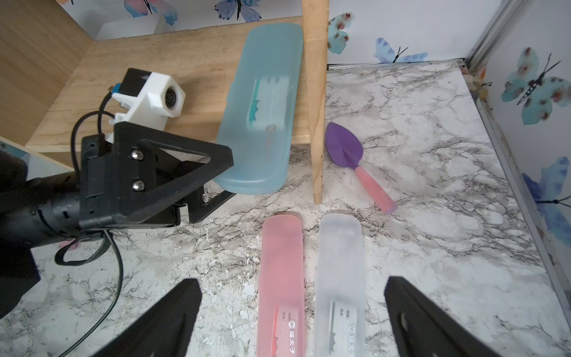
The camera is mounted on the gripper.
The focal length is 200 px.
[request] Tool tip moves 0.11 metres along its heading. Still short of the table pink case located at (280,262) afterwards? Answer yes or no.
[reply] yes
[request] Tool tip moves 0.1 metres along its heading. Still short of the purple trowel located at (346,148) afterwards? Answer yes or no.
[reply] yes
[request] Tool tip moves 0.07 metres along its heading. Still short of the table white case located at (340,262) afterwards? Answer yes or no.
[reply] yes
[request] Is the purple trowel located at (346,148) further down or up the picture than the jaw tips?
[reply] In the picture, the purple trowel located at (346,148) appears further up.
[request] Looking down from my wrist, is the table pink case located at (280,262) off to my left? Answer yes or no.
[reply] yes
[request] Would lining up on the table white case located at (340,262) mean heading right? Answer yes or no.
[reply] yes
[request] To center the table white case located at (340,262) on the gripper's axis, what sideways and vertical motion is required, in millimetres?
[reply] Move the gripper 88 millimetres right and 183 millimetres down.
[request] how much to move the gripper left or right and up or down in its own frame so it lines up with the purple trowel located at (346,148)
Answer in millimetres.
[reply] The alignment correction needed for the purple trowel located at (346,148) in the end effector's frame is 126 millimetres right and 53 millimetres down.
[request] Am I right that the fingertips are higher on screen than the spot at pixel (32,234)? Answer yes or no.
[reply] No.
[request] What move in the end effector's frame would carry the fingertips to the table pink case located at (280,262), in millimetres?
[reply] The fingertips will meet the table pink case located at (280,262) after a gripper-frame move of 12 millimetres left, 188 millimetres down and 183 millimetres forward.
